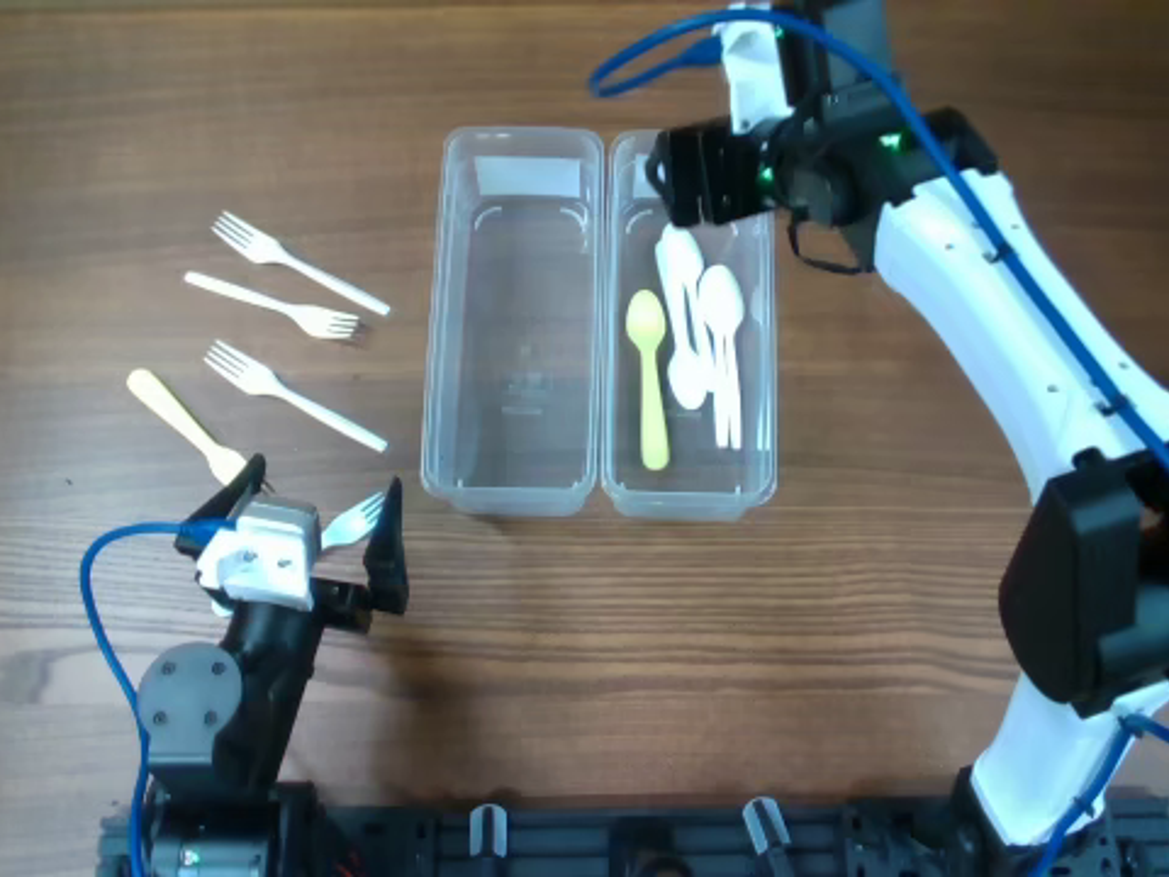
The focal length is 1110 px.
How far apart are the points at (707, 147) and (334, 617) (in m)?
0.389
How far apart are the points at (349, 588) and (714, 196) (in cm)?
34.6
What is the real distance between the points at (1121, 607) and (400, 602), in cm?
44.2
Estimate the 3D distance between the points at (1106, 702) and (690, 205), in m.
0.411
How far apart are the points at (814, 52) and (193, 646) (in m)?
0.478
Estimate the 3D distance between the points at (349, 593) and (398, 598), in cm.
4.2
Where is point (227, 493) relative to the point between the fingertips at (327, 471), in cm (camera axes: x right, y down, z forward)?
-5.8, 1.4, -3.1
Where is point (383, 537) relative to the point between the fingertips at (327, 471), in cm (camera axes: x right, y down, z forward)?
4.8, 4.1, -4.9
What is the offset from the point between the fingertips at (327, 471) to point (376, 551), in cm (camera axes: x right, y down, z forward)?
4.5, 4.9, -5.9
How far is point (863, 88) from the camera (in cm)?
61.8
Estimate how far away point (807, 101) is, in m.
0.643
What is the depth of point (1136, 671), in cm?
49.1
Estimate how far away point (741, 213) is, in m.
0.746
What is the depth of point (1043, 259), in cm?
53.0
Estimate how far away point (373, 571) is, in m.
0.706
